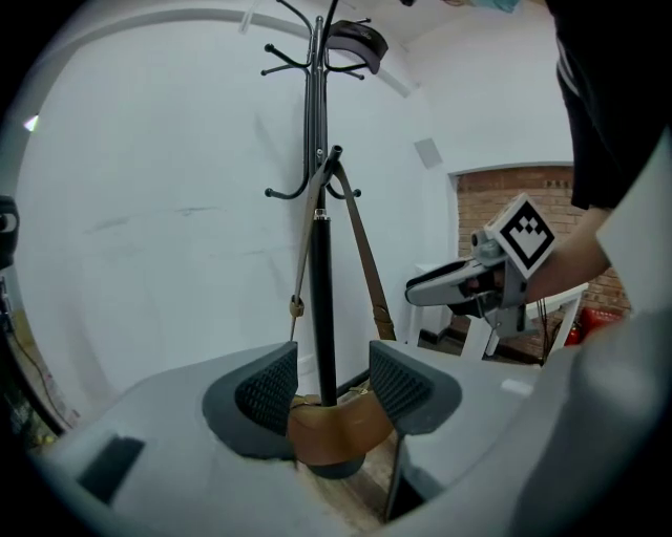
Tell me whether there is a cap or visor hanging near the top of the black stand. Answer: Yes, a dark cap or visor is hanging near the top of the stand.
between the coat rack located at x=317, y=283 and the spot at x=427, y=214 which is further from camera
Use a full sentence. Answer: For the coat rack located at x=317, y=283 versus the spot at x=427, y=214, the deeper object is the spot at x=427, y=214.
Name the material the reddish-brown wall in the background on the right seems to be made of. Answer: Exposed brick.
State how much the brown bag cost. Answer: I can't tell the bag's price from this photo.
